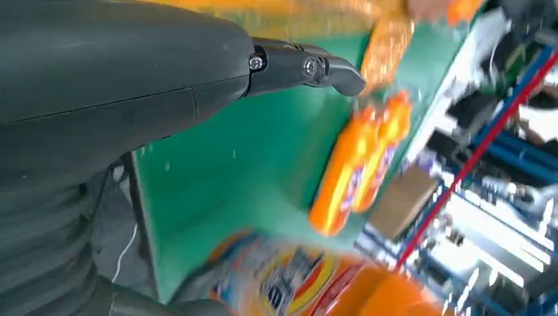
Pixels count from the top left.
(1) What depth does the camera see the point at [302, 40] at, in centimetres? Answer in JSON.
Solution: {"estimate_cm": 33.1}
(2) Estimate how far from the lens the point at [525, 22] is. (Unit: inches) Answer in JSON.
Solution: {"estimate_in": 27.5}
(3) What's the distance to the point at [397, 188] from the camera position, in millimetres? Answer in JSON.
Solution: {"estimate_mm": 994}
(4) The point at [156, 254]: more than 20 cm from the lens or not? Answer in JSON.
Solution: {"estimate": true}
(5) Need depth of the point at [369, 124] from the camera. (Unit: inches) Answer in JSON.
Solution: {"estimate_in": 18.9}
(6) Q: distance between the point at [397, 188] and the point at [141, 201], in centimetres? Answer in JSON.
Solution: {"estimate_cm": 89.2}
